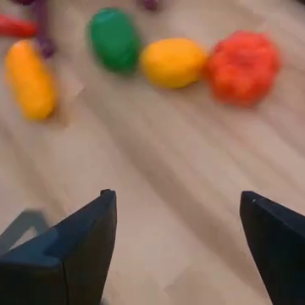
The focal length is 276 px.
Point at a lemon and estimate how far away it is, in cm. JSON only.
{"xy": [174, 62], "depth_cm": 30.0}
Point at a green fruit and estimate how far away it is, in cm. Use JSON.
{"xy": [113, 38], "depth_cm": 32.2}
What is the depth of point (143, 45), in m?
0.375
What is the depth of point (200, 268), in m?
0.296
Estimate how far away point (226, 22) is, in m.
0.345
